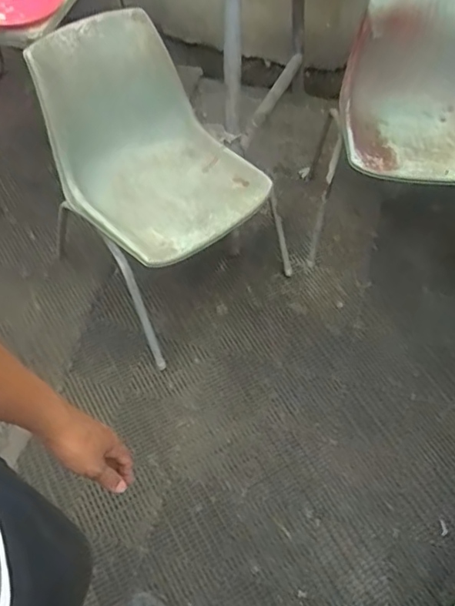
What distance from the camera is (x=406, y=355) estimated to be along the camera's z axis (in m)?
1.568

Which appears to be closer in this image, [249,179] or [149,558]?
[149,558]

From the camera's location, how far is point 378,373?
5.049 ft

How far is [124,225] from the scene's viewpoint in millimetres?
1423

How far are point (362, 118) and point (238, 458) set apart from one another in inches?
41.31

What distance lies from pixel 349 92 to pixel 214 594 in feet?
4.505

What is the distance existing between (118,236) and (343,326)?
71.8cm

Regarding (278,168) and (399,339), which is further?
(278,168)

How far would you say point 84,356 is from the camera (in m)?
1.588

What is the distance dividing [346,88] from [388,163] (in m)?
0.279

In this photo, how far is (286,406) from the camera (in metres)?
1.495

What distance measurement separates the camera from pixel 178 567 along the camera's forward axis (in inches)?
48.98

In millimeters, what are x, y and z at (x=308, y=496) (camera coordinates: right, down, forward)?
(211, 507, 1340)

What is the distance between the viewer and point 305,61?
7.778 ft

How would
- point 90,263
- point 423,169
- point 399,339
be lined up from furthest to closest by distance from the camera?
point 90,263, point 399,339, point 423,169

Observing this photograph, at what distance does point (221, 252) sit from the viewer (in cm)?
178.8

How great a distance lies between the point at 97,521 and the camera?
1309 mm

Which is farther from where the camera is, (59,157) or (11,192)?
(11,192)

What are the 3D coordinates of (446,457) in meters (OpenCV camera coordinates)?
(0.589, 0.417, 1.366)

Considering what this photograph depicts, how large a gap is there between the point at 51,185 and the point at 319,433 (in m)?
1.239

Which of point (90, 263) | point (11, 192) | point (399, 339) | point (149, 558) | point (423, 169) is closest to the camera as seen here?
point (149, 558)

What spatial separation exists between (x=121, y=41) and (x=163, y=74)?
0.419 feet

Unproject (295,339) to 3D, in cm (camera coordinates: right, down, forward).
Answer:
(20.7, 11.6, 161.9)
